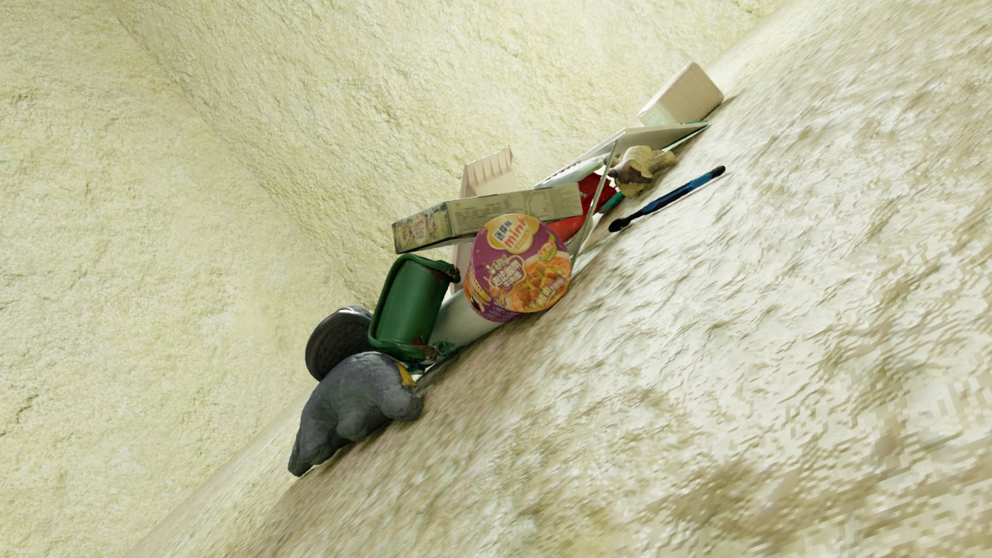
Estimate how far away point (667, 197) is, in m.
0.771
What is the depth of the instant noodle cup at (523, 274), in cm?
79.5
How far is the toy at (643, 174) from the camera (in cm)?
103.5
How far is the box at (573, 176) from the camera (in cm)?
107.4
